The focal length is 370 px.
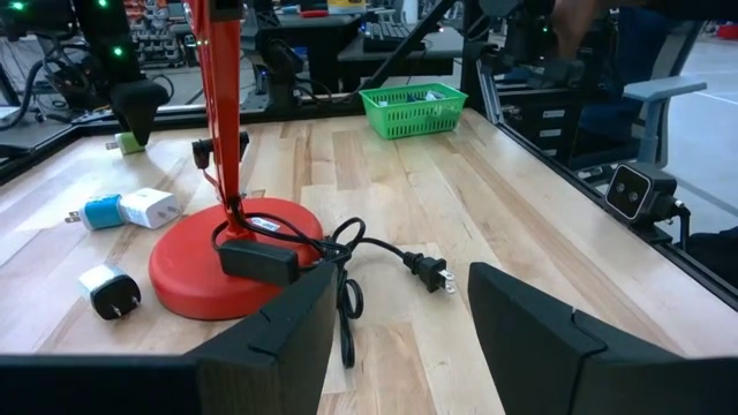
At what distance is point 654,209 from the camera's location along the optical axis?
13.10 inches

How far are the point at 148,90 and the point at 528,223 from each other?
1.686ft

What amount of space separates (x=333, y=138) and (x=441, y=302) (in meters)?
0.383

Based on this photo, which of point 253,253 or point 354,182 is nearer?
point 253,253

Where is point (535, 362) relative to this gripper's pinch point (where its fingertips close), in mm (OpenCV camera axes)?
(22, 10, -38)

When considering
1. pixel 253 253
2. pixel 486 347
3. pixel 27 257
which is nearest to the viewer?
pixel 486 347

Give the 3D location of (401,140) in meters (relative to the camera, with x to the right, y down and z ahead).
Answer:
(0.046, -0.110, 0.581)

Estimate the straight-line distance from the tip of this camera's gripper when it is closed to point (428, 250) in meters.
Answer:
0.233

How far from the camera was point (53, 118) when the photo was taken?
3475 mm

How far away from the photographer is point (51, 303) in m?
0.298

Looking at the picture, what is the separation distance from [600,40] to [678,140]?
8.628 ft

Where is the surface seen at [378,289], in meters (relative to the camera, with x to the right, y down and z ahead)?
(0.005, 0.063, 0.297)

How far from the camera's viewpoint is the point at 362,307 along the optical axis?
268 mm

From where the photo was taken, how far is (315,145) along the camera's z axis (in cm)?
57.6

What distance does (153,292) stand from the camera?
0.996 ft

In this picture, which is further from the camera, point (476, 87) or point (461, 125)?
point (476, 87)

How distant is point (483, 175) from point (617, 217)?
153mm

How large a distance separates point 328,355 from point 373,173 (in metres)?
0.403

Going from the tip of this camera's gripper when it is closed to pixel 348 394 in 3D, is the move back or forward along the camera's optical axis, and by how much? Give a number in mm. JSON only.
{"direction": "forward", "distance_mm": 111}

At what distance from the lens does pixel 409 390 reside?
22.1 centimetres

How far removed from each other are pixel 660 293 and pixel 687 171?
8.651 feet

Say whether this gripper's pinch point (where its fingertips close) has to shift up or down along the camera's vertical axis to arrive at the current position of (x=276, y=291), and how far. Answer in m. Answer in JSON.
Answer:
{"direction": "down", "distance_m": 0.041}

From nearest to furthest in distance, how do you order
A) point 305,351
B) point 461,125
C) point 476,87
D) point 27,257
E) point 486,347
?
point 305,351 < point 486,347 < point 27,257 < point 461,125 < point 476,87

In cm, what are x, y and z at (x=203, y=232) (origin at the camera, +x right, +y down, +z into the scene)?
(-14.8, 1.8, 32.6)

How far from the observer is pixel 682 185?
6.945 feet

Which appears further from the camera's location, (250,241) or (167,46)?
(167,46)

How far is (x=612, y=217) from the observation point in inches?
14.74
